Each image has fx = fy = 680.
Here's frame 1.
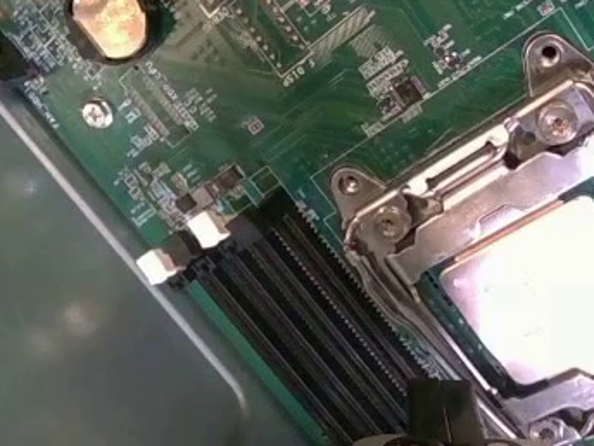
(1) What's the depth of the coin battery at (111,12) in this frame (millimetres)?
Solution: About 165 millimetres from the camera.
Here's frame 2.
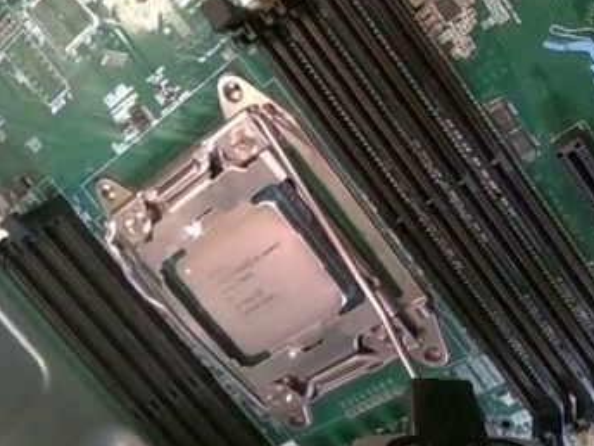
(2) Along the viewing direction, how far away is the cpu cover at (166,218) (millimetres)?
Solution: 204 millimetres from the camera.
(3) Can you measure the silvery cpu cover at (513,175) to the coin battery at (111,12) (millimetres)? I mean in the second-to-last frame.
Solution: Close to 101 millimetres.
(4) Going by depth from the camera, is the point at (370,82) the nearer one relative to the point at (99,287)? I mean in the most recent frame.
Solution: Yes.
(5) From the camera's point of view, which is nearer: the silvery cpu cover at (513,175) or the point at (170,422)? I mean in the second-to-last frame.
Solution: The nearer one is the silvery cpu cover at (513,175).
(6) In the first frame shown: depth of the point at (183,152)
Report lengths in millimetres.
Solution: 181 millimetres, roughly.
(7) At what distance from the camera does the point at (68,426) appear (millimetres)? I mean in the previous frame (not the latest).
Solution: Approximately 159 millimetres.
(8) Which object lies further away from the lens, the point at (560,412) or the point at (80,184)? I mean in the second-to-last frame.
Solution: The point at (80,184) is more distant.
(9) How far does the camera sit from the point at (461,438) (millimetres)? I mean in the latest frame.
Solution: The point at (461,438) sits about 120 millimetres away.
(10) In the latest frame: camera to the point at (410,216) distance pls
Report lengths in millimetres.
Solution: It's about 178 millimetres away.
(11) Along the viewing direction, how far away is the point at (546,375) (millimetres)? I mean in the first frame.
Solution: It's roughly 162 millimetres from the lens.
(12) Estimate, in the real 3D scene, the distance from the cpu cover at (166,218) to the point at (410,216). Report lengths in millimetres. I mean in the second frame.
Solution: Looks like 72 millimetres.
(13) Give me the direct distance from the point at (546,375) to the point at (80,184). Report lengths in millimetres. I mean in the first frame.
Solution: Straight line: 133 millimetres.
